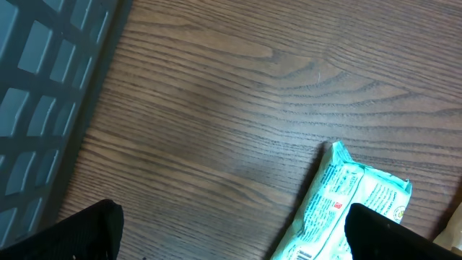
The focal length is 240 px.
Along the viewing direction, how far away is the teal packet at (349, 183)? 18.1 centimeters
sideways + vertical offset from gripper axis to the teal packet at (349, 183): 9.2 centimeters to the right / 4.5 centimeters down
